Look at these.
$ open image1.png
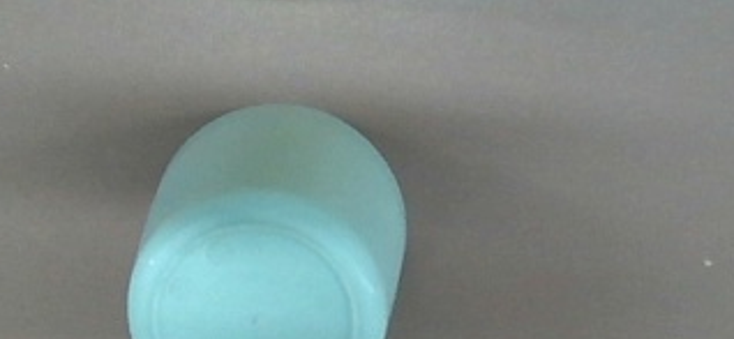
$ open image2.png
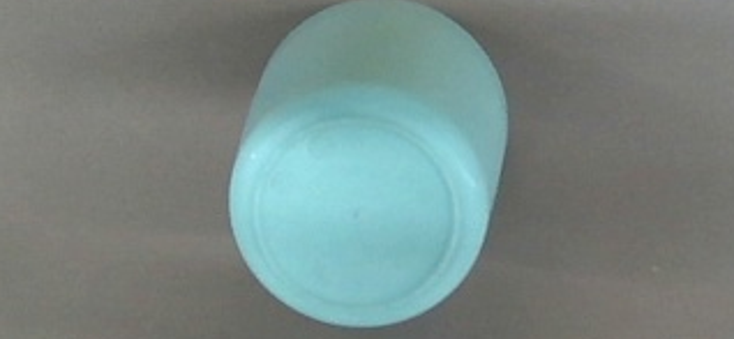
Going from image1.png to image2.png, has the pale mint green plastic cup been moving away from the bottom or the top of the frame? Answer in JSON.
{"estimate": "the bottom"}
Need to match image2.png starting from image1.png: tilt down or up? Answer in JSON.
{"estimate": "down"}
